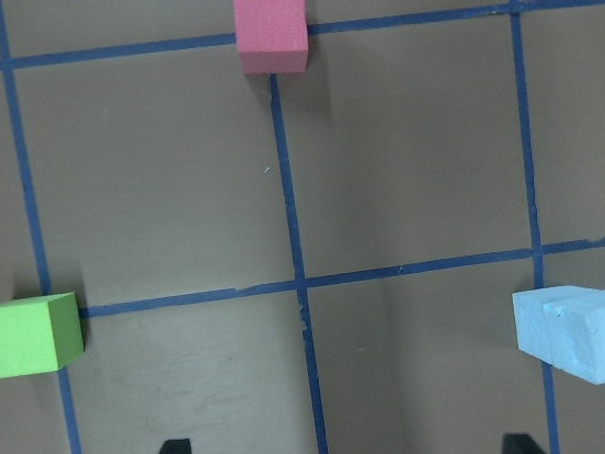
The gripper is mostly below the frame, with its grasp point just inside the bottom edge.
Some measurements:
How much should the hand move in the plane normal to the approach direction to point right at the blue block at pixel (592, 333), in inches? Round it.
In the gripper's own frame, pointing the fingers straight at the blue block at pixel (592, 333) calls for a shift of 9 in right and 1 in down.
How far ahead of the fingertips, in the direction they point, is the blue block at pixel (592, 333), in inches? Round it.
About 10 in along the axis.
